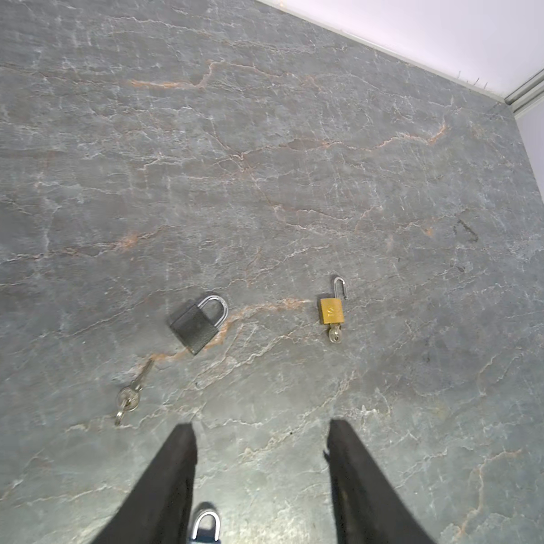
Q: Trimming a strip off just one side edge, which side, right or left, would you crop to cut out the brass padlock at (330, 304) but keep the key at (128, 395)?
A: Right
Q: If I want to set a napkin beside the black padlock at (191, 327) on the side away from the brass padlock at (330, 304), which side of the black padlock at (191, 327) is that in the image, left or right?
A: Left
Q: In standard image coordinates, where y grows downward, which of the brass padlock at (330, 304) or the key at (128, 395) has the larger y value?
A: The key
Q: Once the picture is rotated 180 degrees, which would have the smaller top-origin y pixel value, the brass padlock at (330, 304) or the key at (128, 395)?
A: The key
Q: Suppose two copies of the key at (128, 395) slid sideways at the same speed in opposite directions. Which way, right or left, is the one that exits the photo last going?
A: Right
